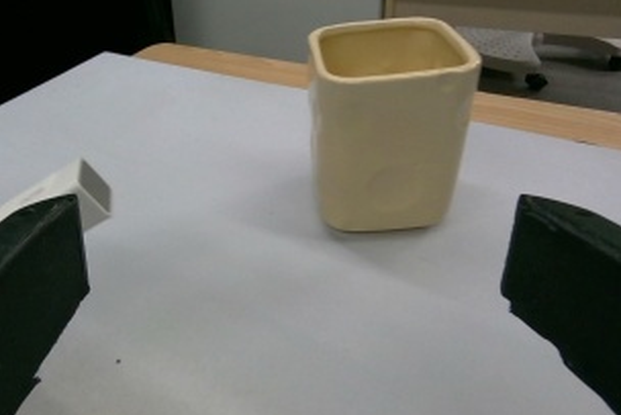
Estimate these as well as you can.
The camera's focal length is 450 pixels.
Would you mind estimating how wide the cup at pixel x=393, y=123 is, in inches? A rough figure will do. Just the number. 3
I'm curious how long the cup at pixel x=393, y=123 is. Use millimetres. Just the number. 128
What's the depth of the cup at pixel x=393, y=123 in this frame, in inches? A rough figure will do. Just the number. 9
